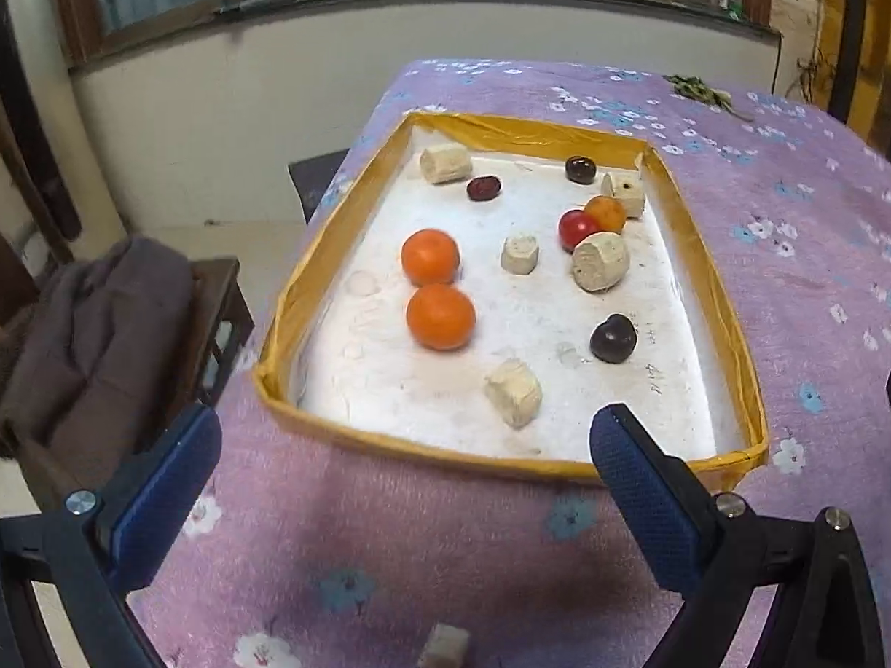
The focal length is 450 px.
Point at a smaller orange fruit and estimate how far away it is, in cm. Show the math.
Position in the image: (441, 315)
Opposite edges: (406, 317), (475, 317)
Size in the image = 475 - 406 = 69 px
Real size ~ 3.4 cm
Distance from the camera = focal length * real size / size in the image = 450 * 3.4 / 69 = 22.2 cm
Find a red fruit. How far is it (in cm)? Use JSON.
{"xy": [575, 226], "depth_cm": 27.8}
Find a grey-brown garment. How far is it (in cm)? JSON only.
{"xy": [73, 387], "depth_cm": 45.8}
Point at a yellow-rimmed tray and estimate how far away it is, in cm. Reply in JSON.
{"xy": [339, 371], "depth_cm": 22.4}
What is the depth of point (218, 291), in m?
0.714
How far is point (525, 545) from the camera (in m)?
0.156
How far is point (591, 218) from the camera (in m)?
0.282
